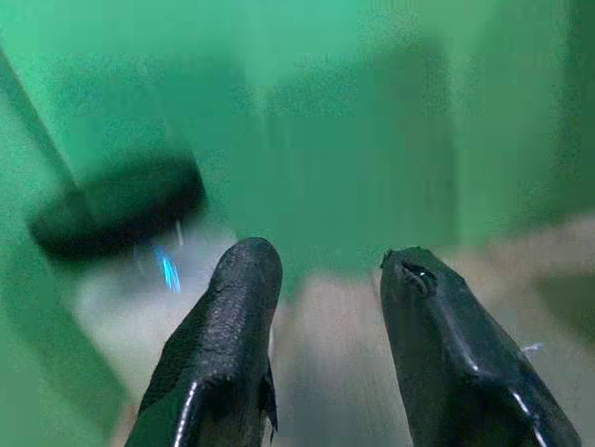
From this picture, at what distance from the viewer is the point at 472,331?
6.4 cm

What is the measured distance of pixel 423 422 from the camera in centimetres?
7.0

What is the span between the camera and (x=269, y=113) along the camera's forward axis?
292mm

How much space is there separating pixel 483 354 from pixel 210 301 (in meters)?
0.045

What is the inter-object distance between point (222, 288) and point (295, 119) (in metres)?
0.238

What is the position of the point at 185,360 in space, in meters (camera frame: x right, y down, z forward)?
(-0.017, 0.021, 0.062)

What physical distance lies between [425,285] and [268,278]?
30 millimetres

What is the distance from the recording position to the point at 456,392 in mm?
60

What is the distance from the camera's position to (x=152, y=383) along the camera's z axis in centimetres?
6.1

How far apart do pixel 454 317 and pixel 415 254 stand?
0.070 feet

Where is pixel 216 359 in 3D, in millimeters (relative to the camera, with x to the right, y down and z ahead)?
(-12, 20, 61)

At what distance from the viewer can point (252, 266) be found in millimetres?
80

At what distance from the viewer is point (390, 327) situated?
90mm

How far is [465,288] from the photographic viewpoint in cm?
7.4

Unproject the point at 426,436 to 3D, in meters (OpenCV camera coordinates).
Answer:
(0.022, 0.037, 0.070)

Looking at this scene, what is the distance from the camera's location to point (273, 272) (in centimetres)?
8.4

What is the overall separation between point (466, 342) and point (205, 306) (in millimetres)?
44
